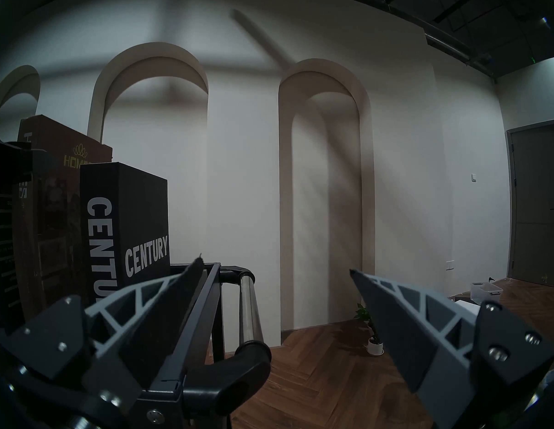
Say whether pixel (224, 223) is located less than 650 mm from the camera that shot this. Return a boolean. false
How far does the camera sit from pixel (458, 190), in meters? It's about 2.24 m away.
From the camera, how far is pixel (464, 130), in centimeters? Estimated at 230 cm.
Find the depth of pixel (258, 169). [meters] That's 1.53 m.
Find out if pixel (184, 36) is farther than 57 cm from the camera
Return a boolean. true
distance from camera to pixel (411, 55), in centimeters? Looks like 187 cm.
